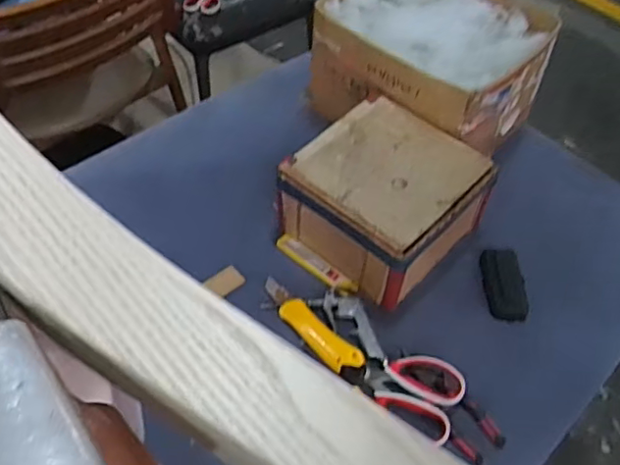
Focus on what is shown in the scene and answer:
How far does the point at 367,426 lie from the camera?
0.689 ft

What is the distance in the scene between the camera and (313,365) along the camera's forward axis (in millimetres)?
221

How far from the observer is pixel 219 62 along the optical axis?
90.19 inches

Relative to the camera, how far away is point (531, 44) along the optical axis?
908mm

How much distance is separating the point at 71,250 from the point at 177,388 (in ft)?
0.24

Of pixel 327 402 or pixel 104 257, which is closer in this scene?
pixel 327 402

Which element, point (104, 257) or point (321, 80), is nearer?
point (104, 257)

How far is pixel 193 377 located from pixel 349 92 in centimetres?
78.9

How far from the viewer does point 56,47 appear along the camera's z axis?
126.6 cm

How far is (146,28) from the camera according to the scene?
1.46 meters

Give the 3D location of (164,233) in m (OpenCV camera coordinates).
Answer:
(-0.212, 0.002, 0.874)

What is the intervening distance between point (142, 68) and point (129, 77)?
0.165 feet

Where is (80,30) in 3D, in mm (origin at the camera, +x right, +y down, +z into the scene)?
(-492, -433, 1292)

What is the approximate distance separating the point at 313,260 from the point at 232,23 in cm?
124.3

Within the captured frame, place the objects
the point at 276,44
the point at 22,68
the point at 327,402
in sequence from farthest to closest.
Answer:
the point at 276,44, the point at 22,68, the point at 327,402

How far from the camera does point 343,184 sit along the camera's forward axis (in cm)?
78.4

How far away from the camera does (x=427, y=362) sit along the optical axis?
74.7cm

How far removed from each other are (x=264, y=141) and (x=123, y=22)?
61.2cm

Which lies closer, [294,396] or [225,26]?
[294,396]

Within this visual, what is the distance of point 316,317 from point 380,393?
4.94 inches

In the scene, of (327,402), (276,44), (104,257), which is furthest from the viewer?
(276,44)

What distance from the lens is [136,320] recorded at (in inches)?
8.74

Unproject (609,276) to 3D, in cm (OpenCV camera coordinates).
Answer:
(51.2, 7.5, 101.6)
